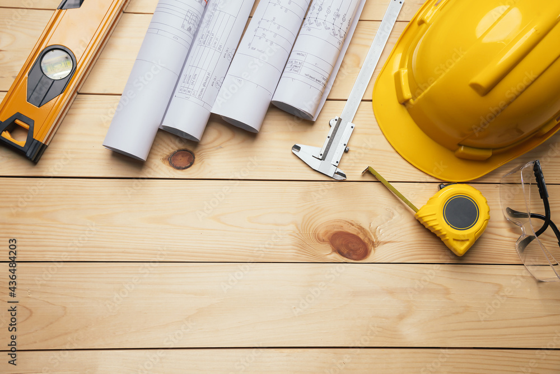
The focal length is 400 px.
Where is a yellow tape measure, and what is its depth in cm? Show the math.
Location: (451, 213)
Endpoints: (362, 173), (484, 229)
Size in the image = √((484 - 362)² + (229 - 173)²) = 134 px
Actual size ≈ 14.0 cm
Depth = focal length × actual size / size in the image = 400 × 14.0 / 134 = 41.8 cm
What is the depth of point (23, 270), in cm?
42.1
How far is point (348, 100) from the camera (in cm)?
44.7
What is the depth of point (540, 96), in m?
0.36
